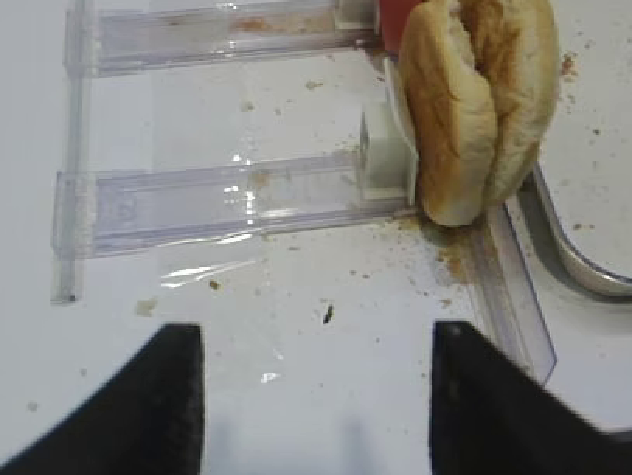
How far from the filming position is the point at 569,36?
1.236 ft

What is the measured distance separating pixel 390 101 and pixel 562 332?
0.369ft

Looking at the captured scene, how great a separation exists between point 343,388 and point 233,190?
0.331ft

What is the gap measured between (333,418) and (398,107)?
0.382 feet

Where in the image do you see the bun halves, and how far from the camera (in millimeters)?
(474, 97), 256 millimeters

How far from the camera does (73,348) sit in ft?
0.967

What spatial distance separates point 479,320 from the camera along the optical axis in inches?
11.88

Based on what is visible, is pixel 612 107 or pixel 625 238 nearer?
pixel 625 238

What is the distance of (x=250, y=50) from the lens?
376 mm

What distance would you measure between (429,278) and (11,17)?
0.252 meters

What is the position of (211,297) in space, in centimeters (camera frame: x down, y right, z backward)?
(2.4, -4.2, -30.6)

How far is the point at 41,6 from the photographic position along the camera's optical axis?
39.1 centimetres

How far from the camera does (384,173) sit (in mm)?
310

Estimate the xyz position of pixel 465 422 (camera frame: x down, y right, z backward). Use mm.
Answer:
(24, 19, -99)

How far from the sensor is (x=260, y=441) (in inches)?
10.91

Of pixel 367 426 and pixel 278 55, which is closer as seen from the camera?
pixel 367 426

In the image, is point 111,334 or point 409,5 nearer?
point 111,334

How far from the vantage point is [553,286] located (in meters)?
0.309
